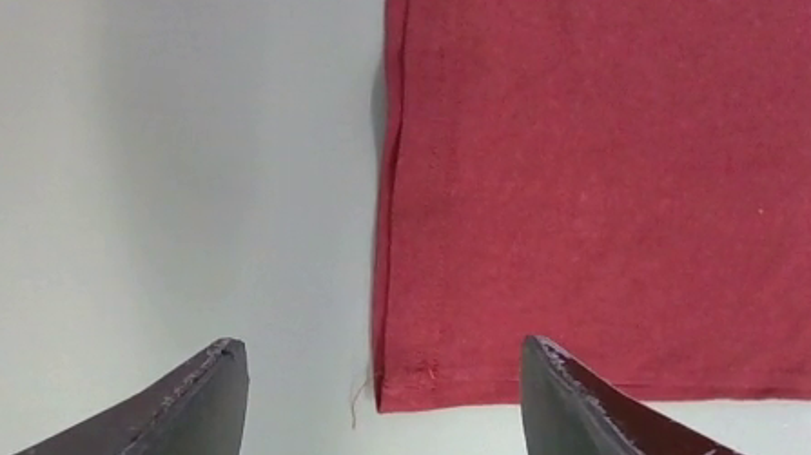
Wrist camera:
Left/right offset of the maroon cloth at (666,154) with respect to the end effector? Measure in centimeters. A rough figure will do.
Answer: right 11 centimeters
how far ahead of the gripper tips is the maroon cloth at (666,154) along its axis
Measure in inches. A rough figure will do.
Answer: 5 inches
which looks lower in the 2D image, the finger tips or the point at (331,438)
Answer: the point at (331,438)
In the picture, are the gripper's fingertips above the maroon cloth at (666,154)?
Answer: no
